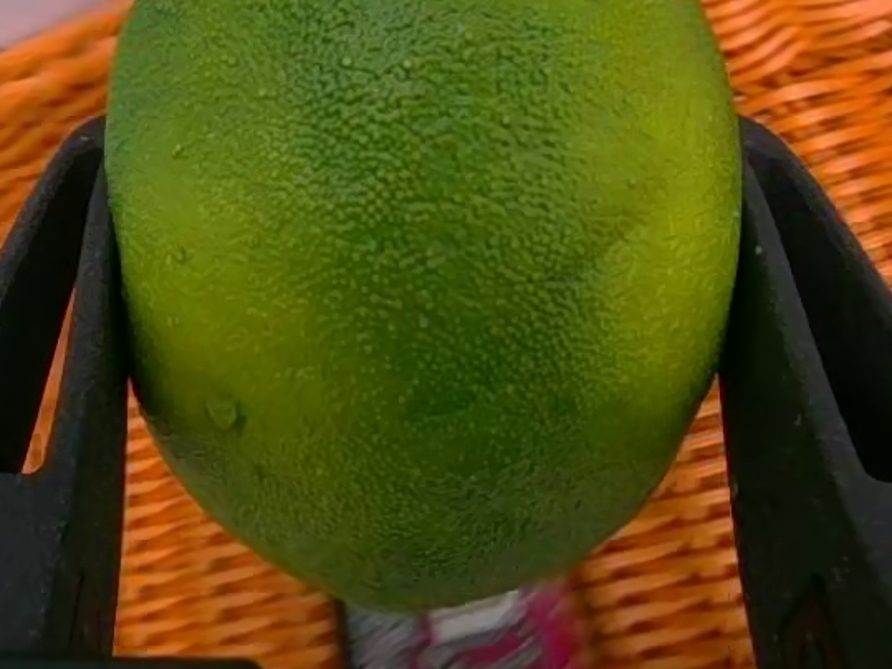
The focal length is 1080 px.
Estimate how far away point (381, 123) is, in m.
0.08
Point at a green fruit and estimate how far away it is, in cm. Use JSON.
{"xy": [427, 138], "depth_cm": 8.2}
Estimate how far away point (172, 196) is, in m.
0.09
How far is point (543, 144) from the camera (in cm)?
8.2
